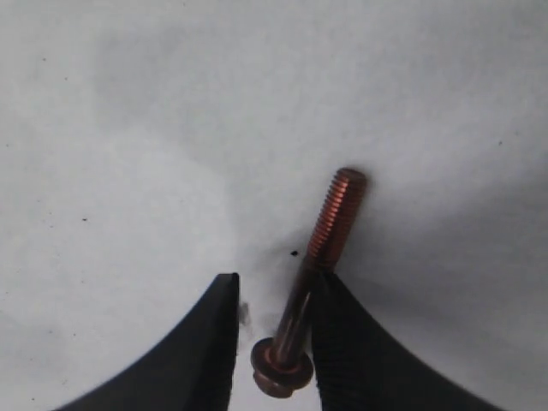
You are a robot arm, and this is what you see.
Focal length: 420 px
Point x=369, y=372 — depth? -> Somewhere near 7.0 cm.
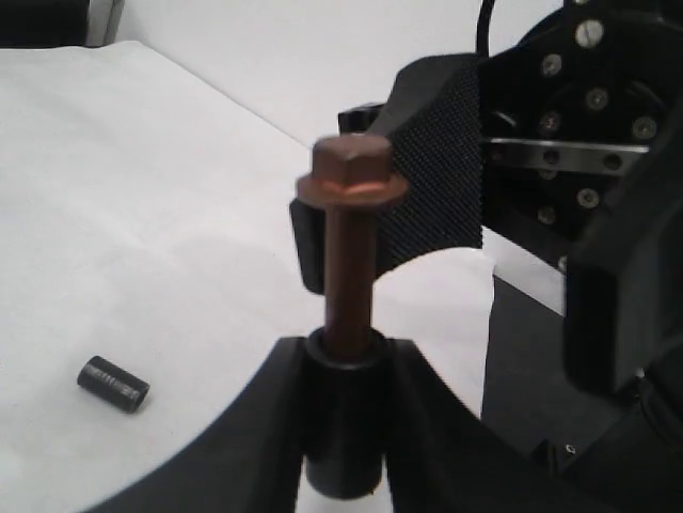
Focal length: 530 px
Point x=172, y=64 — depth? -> Somewhere near 72.0 cm.
